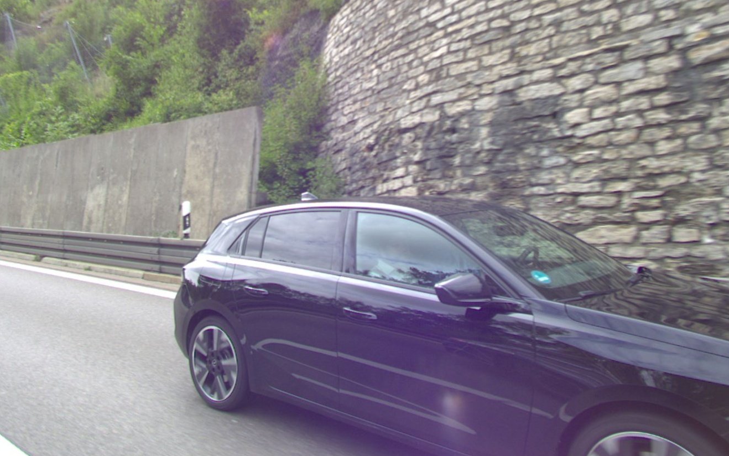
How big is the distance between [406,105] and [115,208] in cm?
752

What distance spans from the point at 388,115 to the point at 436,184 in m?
1.67

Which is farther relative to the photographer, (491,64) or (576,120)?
(491,64)

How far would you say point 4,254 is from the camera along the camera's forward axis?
1435 centimetres

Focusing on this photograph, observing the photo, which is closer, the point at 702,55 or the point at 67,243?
the point at 702,55

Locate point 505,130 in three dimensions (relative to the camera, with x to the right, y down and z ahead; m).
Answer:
(1.70, -1.15, 6.81)

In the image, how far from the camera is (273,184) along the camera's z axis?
9728mm

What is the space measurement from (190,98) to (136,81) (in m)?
8.74

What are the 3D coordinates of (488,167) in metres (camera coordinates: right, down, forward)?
(1.50, -0.72, 6.84)

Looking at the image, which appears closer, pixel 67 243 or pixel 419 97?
pixel 419 97

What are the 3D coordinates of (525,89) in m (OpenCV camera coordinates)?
(1.92, -1.63, 6.72)

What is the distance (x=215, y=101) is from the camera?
1489cm

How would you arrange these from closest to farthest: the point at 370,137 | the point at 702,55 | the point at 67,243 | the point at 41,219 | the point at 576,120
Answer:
1. the point at 702,55
2. the point at 576,120
3. the point at 370,137
4. the point at 67,243
5. the point at 41,219

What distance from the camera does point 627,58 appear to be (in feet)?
20.0

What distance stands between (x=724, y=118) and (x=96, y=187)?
12.2m

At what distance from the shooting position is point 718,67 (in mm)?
5489

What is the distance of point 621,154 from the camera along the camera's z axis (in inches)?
237

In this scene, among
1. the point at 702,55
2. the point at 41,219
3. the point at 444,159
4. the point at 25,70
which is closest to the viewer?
the point at 702,55

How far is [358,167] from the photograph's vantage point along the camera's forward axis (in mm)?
9014

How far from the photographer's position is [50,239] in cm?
1277

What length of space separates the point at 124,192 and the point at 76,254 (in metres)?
1.71

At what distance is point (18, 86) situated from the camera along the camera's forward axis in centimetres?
2813

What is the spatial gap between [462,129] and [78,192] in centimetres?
1019
